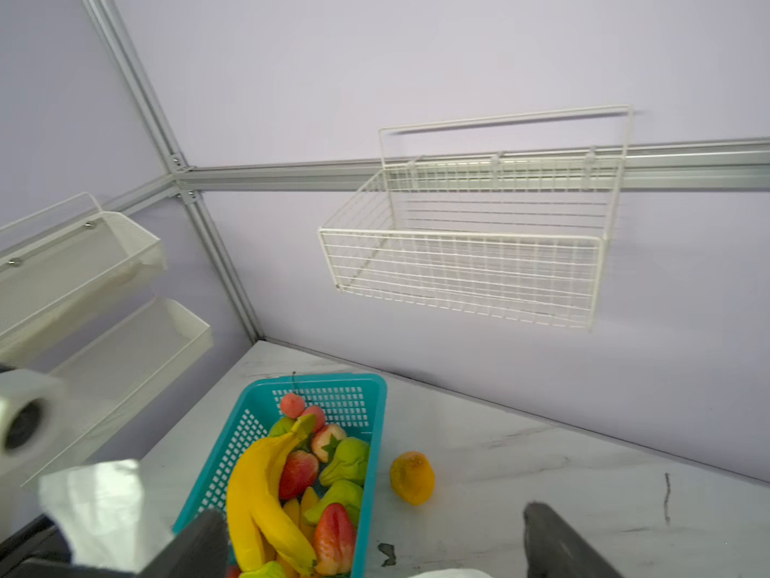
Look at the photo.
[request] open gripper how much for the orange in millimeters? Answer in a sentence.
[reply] Side to side, the width of the orange is about 62 mm.
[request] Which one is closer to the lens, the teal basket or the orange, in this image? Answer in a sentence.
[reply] Looking at the teal basket and the orange, the camera sits closer to the orange.
